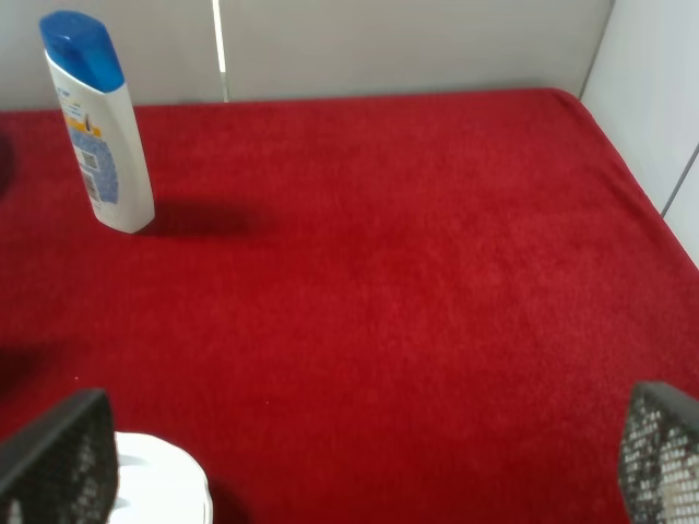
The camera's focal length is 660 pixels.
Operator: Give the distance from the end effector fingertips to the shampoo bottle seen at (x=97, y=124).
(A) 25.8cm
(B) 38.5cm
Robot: B
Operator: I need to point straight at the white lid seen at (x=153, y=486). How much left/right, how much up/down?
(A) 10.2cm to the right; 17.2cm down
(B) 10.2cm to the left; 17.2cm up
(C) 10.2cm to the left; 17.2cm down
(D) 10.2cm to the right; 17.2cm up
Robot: C
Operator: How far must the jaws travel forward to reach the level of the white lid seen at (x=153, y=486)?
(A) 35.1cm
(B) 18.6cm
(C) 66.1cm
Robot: B
